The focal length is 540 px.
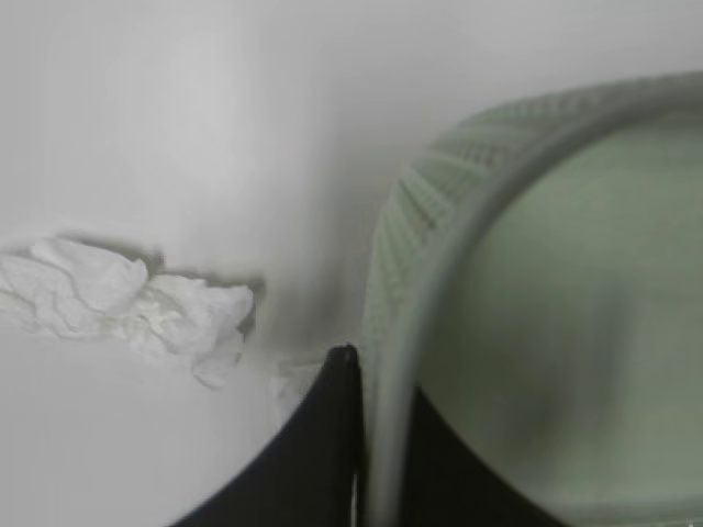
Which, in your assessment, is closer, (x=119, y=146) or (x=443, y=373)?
(x=443, y=373)

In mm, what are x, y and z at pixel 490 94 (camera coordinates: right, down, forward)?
(53, -60, 211)

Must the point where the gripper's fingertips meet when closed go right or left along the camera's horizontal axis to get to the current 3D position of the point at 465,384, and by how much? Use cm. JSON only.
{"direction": "right", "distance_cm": 3.2}

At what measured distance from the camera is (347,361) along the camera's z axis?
110 mm

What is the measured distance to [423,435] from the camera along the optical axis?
8.3cm

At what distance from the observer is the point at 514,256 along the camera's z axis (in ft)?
0.551

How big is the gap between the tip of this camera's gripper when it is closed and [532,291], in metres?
0.075

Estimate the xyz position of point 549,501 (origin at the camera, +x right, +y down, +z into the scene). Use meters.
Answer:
(0.063, 0.082, 0.176)

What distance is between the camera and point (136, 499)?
234 millimetres

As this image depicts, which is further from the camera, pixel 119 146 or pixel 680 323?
pixel 119 146

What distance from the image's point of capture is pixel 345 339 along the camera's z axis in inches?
8.89

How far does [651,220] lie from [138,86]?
184mm

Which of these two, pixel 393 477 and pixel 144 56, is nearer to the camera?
pixel 393 477

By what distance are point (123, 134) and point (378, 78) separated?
0.323 feet

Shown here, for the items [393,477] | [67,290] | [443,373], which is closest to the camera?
[393,477]

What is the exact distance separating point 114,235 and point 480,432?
6.00 inches

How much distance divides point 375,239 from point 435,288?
63 millimetres

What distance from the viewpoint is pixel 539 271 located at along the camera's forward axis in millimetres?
169

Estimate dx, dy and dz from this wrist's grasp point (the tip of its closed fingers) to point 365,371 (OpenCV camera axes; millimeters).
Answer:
(0, -8, -13)

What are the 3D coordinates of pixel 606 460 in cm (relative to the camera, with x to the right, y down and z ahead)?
(8.3, 7.0, 17.9)

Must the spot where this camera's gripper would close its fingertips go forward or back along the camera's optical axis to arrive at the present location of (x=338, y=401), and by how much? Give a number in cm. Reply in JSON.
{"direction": "back", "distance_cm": 2.7}

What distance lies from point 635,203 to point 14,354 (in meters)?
0.234

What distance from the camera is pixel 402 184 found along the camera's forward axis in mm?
209

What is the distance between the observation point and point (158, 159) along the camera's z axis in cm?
20.7

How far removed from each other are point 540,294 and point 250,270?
11.2 centimetres

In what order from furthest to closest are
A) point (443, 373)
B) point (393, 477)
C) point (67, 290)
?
point (67, 290) > point (443, 373) > point (393, 477)

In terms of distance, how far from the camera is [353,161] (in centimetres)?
21.3
